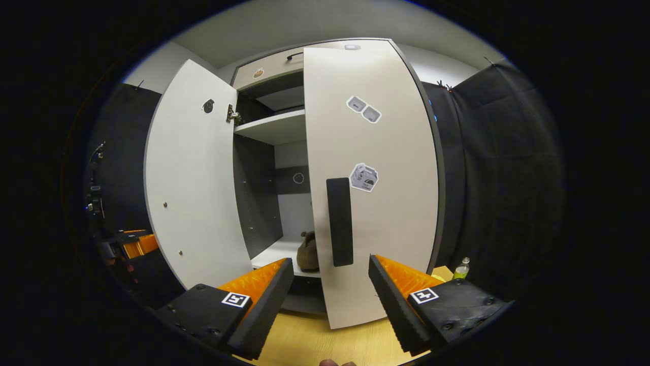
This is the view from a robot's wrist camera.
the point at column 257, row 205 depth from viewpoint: 50.8 cm.
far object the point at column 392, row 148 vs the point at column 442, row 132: The point at column 442, row 132.
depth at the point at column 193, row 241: 22.8 cm.
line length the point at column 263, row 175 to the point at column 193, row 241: 37.4 cm.
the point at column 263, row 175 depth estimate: 55.9 cm.
